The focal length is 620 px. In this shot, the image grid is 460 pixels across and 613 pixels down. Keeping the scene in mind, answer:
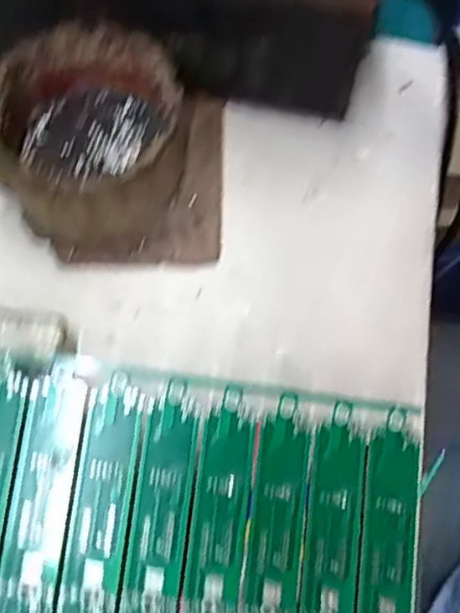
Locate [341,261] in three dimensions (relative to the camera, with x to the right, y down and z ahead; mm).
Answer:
(51, -18, 292)

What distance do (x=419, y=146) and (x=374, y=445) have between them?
155 millimetres

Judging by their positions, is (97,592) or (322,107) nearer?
(97,592)

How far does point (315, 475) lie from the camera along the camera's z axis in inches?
9.12

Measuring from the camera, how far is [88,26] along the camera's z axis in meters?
0.28

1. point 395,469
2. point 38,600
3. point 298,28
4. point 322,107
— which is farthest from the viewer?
point 322,107

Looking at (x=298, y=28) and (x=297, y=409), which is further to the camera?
(x=298, y=28)

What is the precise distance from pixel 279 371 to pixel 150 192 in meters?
0.10

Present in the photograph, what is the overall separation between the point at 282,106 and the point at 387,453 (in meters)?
0.17

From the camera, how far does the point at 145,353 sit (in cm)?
27.5

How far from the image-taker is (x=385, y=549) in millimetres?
224

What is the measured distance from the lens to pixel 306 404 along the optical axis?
0.786ft

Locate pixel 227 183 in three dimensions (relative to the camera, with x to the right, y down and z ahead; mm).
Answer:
(-1, -55, 302)

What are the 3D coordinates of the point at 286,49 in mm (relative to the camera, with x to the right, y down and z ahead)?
(24, -108, 284)

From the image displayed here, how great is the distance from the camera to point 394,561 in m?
0.22

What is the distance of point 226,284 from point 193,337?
0.03 m

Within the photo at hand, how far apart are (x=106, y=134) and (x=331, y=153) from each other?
109mm

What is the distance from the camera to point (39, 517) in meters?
0.21

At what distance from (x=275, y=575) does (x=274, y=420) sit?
0.188ft

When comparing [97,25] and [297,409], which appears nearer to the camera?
[297,409]

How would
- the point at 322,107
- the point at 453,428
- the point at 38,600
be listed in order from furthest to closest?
the point at 453,428 → the point at 322,107 → the point at 38,600

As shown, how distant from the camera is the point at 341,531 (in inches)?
8.89

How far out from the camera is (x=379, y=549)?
0.735 ft
